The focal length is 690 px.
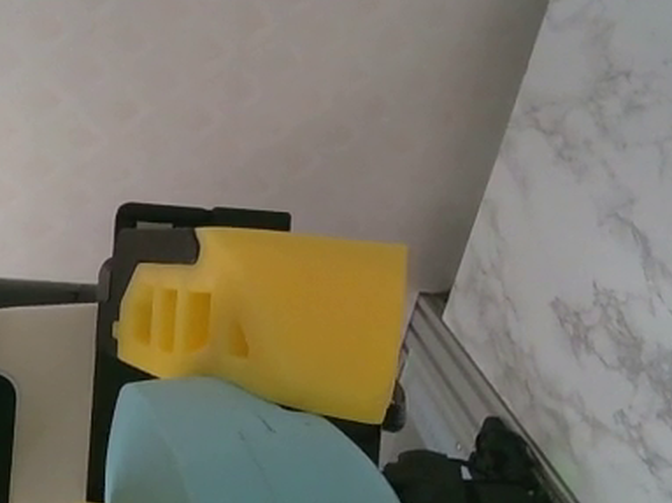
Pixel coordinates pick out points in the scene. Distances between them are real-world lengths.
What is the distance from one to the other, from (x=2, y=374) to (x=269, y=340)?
75 millimetres

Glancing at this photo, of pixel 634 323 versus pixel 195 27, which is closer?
pixel 634 323

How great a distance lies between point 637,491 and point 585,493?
57 millimetres

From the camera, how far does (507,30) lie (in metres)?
0.742

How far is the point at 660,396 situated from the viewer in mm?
500

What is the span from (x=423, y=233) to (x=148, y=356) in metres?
0.715

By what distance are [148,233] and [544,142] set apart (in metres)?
0.585

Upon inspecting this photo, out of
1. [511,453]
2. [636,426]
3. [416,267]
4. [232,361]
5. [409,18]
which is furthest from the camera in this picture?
[416,267]

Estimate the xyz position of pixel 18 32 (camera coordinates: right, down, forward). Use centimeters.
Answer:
(-28.8, -20.0, 60.2)

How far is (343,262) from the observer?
10.6cm

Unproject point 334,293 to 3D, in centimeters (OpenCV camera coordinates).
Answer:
(-0.1, 0.6, 10.3)

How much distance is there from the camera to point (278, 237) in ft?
0.349

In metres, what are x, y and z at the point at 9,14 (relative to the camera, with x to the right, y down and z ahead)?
(-0.292, -0.213, 0.593)

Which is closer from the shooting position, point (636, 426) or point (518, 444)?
point (636, 426)

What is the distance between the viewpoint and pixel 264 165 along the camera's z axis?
72.9 centimetres

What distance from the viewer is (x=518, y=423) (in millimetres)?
649

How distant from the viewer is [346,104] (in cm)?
72.8

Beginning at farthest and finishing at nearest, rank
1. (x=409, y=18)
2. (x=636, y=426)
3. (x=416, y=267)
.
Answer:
(x=416, y=267)
(x=409, y=18)
(x=636, y=426)

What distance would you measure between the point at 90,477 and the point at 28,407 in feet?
0.075

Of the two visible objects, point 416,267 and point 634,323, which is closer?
point 634,323

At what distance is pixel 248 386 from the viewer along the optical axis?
0.314ft

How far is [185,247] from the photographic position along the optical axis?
11.3 cm
